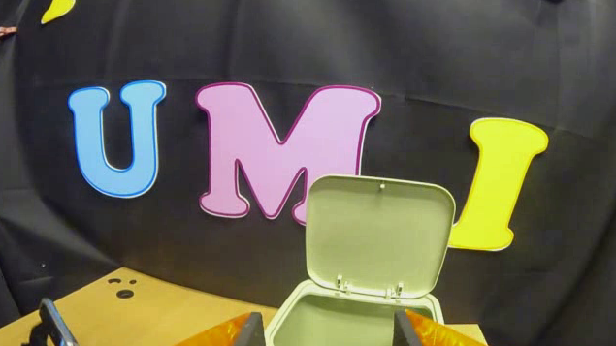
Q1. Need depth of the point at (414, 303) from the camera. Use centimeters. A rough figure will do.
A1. 38

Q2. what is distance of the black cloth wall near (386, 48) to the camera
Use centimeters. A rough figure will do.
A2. 49

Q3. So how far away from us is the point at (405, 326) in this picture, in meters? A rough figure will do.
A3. 0.12

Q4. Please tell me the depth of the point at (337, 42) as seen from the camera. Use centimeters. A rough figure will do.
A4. 50

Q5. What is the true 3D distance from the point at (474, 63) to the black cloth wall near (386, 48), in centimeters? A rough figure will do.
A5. 16

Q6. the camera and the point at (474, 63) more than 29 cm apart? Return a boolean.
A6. True

